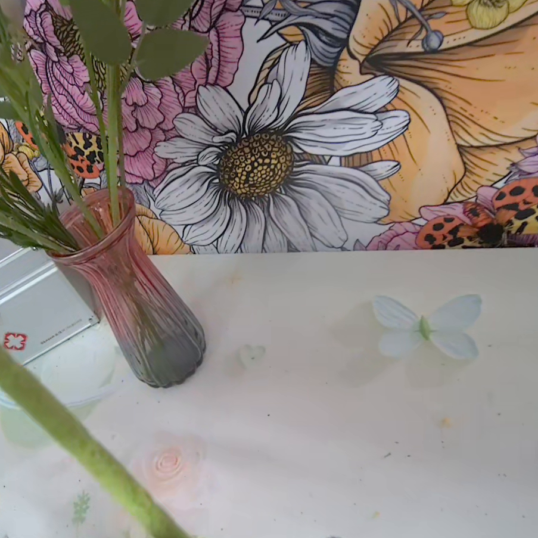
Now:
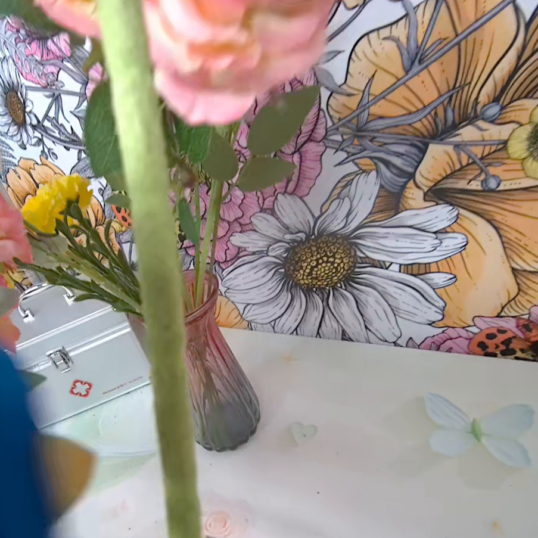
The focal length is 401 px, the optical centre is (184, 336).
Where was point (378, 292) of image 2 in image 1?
[320, 192]
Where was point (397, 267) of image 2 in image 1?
[337, 161]
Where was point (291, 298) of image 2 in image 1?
[230, 211]
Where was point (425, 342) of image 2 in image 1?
[372, 243]
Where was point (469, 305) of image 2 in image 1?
[414, 195]
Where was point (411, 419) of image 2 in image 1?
[359, 325]
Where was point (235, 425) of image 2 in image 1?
[179, 358]
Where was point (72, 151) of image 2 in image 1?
out of view
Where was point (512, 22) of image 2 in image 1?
out of view
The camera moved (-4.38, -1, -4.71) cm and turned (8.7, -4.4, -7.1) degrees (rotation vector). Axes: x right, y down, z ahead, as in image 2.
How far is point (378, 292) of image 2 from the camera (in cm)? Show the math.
Match in image 1: (320, 192)
Lens distortion: small, but non-square pixels can throw off triangulation
Depth by eye ≈ 55.0 cm
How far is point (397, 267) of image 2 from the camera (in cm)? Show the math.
Match in image 1: (337, 161)
Lens distortion: small, but non-square pixels can throw off triangulation
Depth by eye ≈ 51.6 cm
